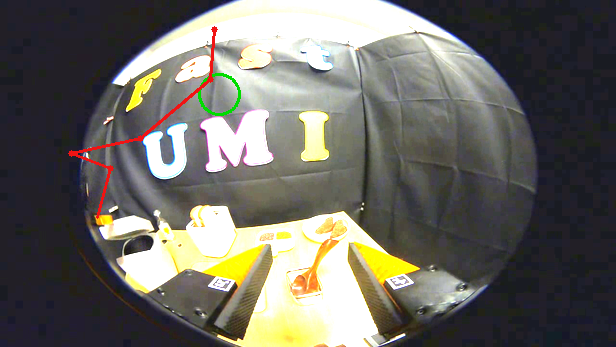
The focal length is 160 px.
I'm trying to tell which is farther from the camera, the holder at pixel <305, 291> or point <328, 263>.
point <328, 263>
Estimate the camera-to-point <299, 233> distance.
approximately 612 mm
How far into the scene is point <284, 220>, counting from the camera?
approximately 840 mm
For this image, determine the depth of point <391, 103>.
approximately 737 mm
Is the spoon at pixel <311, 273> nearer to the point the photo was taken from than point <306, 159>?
yes
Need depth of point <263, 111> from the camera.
approximately 689 mm
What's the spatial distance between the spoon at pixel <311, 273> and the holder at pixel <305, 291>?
approximately 55 mm
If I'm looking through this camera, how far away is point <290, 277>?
approximately 296 mm
